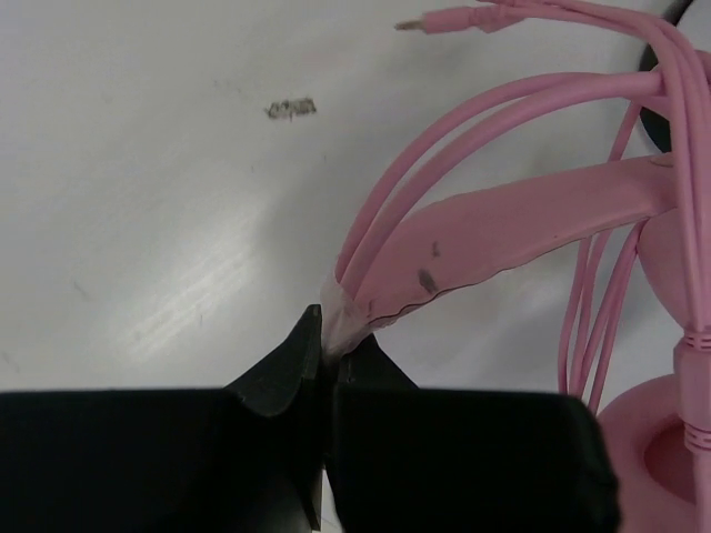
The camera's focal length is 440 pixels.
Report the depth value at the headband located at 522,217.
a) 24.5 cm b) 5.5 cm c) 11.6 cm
c) 11.6 cm
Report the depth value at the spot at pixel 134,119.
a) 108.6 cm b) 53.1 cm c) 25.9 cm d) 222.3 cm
c) 25.9 cm
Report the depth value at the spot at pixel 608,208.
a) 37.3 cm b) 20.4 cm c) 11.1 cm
c) 11.1 cm
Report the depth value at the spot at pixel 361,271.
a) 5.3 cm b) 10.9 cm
b) 10.9 cm
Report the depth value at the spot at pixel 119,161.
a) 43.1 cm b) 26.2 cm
b) 26.2 cm
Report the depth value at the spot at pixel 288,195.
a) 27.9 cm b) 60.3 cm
a) 27.9 cm
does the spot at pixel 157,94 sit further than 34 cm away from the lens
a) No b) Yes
a) No
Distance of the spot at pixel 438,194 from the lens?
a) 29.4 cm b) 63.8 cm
a) 29.4 cm
